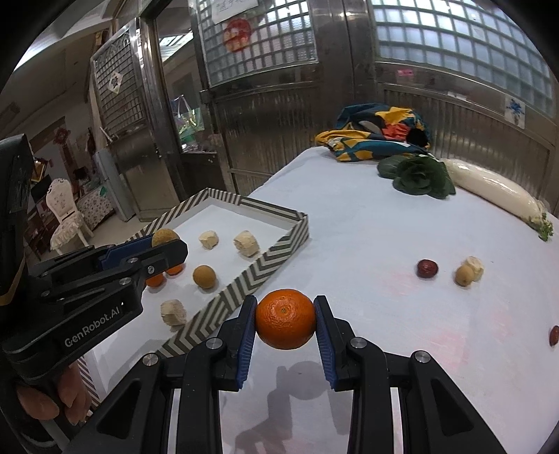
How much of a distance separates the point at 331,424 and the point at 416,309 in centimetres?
13.8

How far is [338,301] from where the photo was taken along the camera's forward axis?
20.8 centimetres

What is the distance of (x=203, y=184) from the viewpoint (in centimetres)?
170.3

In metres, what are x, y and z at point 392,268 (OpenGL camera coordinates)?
(0.132, -0.023, -0.229)

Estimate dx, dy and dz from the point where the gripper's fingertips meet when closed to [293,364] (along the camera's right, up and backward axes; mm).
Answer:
(10, -63, -36)

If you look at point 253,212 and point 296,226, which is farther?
point 253,212

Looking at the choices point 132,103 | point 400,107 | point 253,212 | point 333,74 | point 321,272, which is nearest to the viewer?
point 321,272

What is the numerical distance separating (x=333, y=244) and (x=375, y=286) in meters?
0.083

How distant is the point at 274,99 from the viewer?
725 mm

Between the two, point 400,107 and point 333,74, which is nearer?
point 400,107

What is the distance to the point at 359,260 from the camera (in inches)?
9.68

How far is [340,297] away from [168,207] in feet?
6.984

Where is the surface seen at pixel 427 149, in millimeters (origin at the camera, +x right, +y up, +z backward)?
(415, 279, -459)

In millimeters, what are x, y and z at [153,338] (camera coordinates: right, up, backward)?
(-140, -99, -193)

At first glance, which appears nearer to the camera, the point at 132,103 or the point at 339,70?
the point at 339,70

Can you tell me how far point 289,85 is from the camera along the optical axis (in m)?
0.641

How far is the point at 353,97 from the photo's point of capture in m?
0.546

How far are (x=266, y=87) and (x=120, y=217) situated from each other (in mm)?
2590

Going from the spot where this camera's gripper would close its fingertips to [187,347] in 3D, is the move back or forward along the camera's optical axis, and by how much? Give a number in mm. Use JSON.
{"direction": "forward", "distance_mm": 41}

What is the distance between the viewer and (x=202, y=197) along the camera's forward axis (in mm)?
382

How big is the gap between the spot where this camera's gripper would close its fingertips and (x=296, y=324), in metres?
0.028

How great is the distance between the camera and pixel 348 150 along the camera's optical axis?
47.2 cm

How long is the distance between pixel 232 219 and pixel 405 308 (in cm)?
28.1

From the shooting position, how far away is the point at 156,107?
1.281 meters

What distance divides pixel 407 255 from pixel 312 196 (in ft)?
0.645

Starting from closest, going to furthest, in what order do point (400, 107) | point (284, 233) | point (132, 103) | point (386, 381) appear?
point (386, 381), point (284, 233), point (400, 107), point (132, 103)

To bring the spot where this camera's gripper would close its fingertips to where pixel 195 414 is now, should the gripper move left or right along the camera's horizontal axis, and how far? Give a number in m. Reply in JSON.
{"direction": "left", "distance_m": 0.025}
